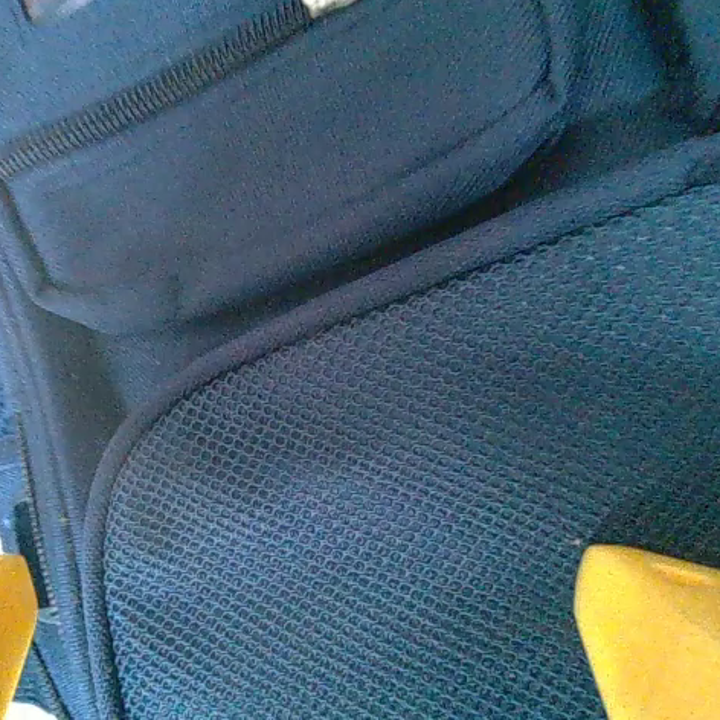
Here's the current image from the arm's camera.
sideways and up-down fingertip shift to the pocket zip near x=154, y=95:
left 2.8 centimeters, then up 6.6 centimeters
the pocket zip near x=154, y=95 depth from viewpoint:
11.5 centimeters
